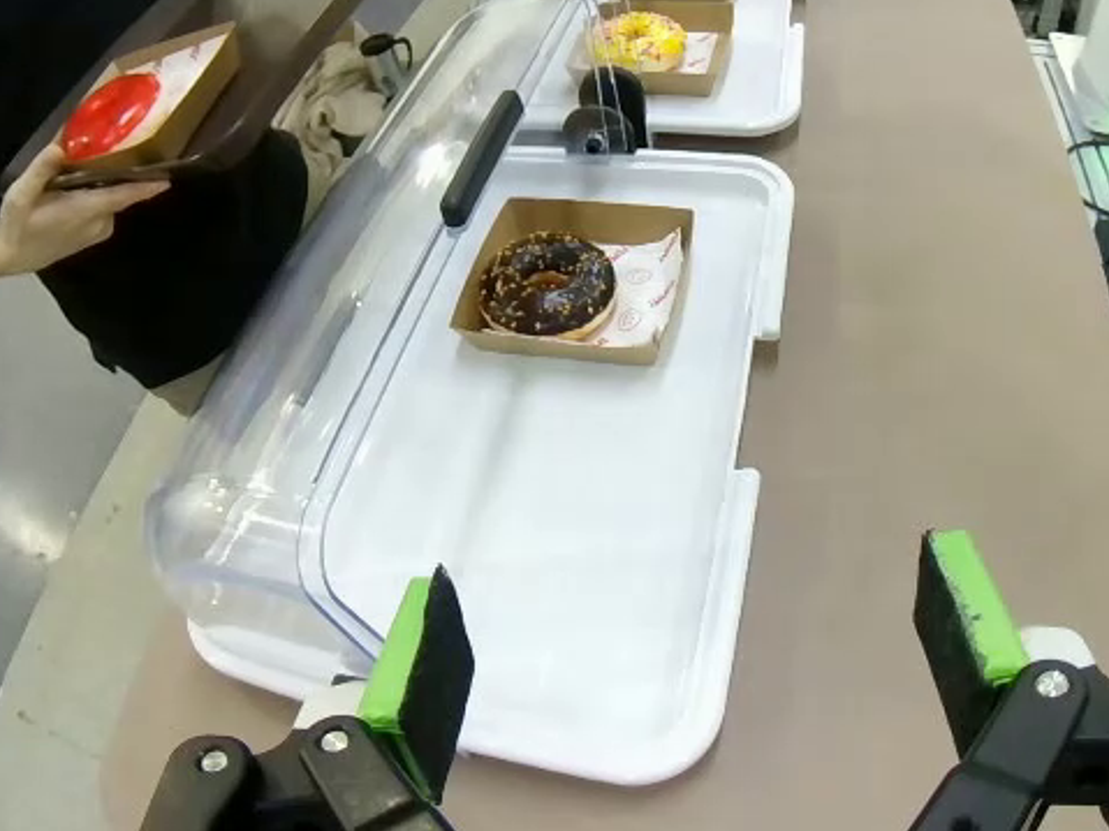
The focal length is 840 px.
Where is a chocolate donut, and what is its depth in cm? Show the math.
Pixel: (545, 285)
Opposite edges: (480, 281), (614, 287)
Apparent size = √((614 - 480)² + (287 - 281)²) = 134 px
True size ≈ 9.2 cm
Distance = focal length × true size / apparent size = 840 × 9.2 / 134 = 57.7 cm
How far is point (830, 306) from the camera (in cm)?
56.3
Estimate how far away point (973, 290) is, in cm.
55.9
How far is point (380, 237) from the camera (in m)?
0.367
